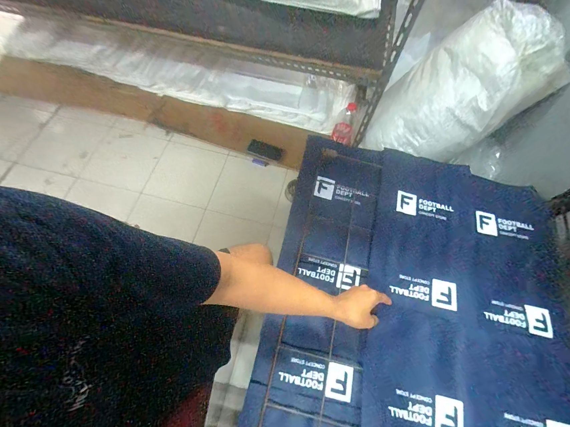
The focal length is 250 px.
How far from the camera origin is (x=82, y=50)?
1.14 m

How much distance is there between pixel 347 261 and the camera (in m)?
0.60

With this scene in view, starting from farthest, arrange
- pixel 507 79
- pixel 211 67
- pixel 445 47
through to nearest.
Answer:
pixel 211 67
pixel 445 47
pixel 507 79

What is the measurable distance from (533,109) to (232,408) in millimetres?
1501

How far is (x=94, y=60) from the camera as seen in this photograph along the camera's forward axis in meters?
1.17

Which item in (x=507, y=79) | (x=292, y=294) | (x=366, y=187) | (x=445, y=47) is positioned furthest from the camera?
(x=445, y=47)

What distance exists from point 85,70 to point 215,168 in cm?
81.9

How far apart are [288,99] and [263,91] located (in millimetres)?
123

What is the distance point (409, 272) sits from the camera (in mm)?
586

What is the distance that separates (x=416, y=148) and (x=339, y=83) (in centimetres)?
59.2

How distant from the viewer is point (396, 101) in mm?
1000

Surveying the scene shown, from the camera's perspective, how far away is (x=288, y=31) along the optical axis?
913 mm

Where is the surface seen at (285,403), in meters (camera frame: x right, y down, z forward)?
(0.001, 0.363, 0.480)

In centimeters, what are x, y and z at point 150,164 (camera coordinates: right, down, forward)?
(-62.7, -23.0, 117.4)

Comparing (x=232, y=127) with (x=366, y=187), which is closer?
(x=366, y=187)

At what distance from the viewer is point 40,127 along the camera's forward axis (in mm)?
1292

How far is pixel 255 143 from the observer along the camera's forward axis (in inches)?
47.90

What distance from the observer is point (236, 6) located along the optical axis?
851 mm

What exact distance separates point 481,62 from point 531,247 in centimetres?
57.4

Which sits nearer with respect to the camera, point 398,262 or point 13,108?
point 398,262

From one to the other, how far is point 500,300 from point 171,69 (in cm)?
143.6

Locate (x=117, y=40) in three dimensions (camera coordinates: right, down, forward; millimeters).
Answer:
(-665, -688, 1002)

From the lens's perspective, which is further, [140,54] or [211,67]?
[211,67]
